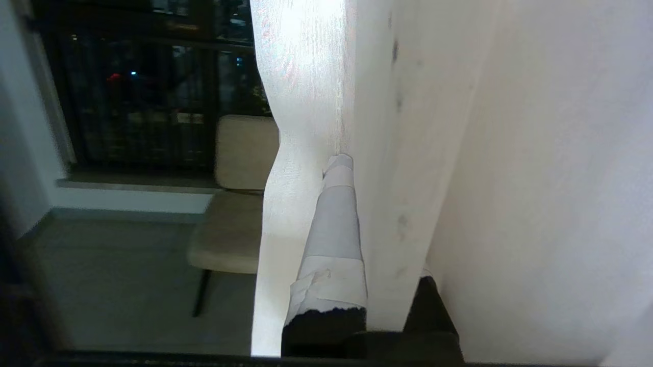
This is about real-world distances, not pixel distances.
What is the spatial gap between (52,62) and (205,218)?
1.033m

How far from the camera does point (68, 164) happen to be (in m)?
1.760

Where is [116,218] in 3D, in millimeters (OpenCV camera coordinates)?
(-1218, 186, 1886)

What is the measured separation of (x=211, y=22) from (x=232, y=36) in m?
0.106

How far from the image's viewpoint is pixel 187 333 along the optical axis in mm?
1406

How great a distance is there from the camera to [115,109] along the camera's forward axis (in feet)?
5.505

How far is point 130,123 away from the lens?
67.83 inches

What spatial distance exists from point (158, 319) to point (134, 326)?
95mm

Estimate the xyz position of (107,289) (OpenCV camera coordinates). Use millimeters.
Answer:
(-1028, 485, 1530)

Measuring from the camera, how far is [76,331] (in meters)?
1.347

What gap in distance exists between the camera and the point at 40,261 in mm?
1597

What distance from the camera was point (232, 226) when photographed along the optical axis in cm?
147.2

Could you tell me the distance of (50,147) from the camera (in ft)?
5.522

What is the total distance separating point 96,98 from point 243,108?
721mm
